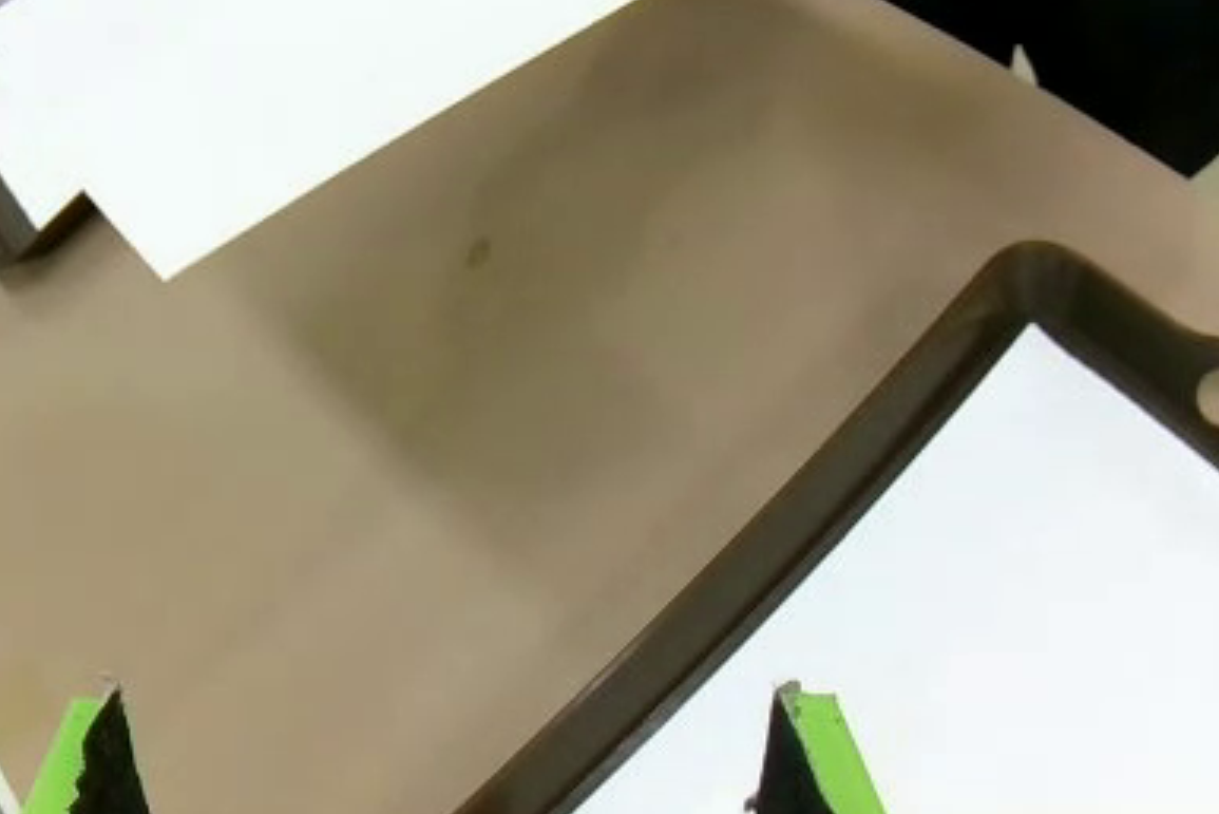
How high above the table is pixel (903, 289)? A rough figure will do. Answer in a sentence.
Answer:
It's 0 mm up.
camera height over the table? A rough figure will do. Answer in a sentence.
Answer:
It's 446 mm up.
